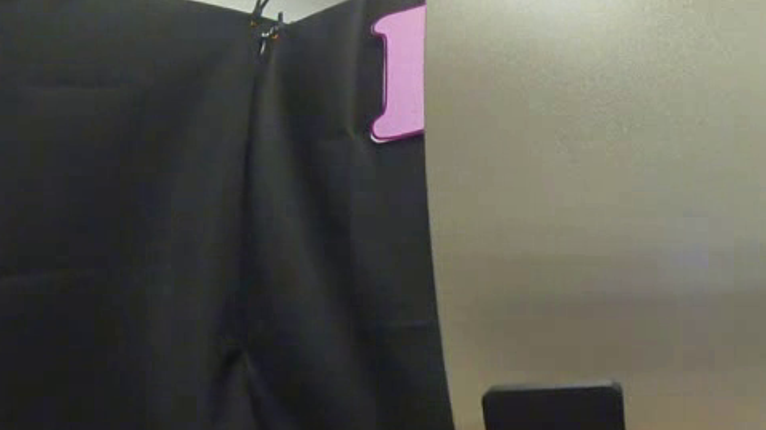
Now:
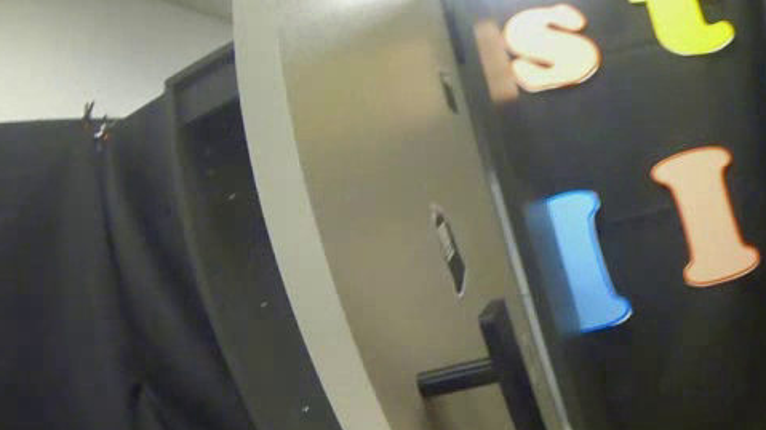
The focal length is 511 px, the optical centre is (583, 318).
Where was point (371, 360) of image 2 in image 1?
moved
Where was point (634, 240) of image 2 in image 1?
out of view
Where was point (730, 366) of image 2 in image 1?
out of view
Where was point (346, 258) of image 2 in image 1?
moved
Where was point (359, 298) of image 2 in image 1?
moved
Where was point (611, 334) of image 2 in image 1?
out of view
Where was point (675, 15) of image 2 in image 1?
out of view
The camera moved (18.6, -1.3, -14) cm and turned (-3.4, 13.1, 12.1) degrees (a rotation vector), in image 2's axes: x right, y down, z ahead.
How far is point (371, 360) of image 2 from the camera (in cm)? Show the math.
In image 1: it moved, so can't triangulate
Estimated depth ≈ 11.5 cm
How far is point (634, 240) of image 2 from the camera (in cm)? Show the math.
In image 1: out of view, so can't triangulate
Estimated depth ≈ 98.3 cm
